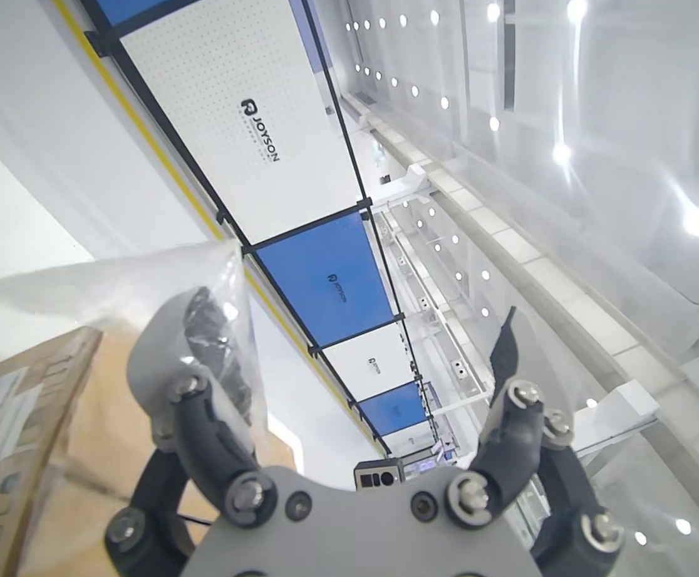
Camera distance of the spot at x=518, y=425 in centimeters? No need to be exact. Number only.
7

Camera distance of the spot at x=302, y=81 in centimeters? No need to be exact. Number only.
184

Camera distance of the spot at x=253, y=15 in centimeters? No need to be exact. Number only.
163

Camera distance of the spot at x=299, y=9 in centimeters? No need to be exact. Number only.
164

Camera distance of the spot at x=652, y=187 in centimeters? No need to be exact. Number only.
357

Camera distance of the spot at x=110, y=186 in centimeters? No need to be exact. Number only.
139

